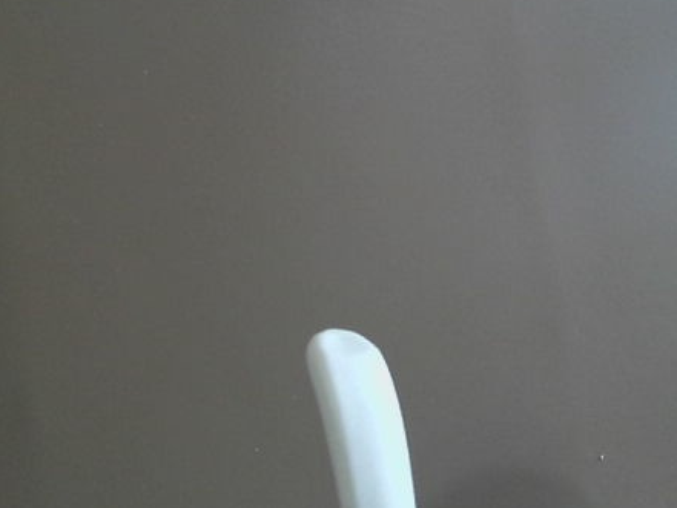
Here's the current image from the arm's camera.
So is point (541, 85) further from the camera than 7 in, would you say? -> yep
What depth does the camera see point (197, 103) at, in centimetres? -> 32.0
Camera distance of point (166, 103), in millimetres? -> 316
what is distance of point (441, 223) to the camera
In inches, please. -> 13.8
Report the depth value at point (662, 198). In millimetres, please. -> 394
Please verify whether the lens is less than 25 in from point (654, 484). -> yep
